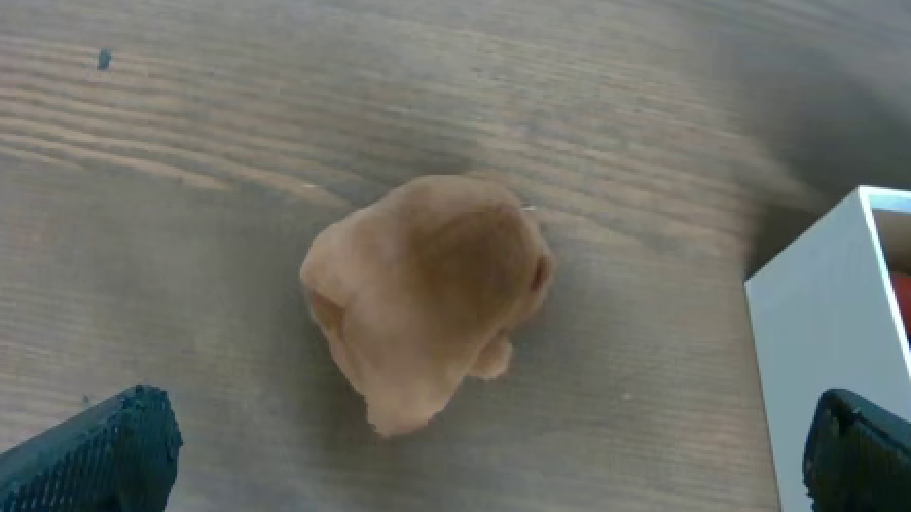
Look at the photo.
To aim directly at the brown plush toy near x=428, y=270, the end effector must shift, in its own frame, down.
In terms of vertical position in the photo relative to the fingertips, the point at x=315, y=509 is further down.
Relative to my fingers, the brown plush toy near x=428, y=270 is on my left.
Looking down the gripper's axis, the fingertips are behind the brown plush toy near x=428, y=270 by 14.5 cm.
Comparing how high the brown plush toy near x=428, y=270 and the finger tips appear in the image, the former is higher.
